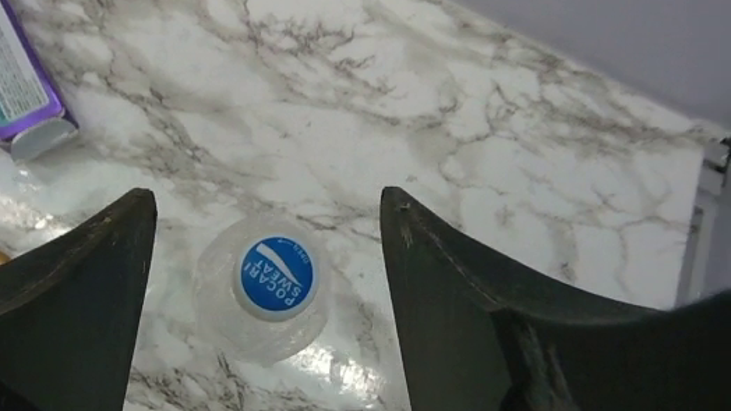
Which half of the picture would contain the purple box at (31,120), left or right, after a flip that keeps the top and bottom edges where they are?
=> Right
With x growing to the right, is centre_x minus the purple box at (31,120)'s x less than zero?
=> No
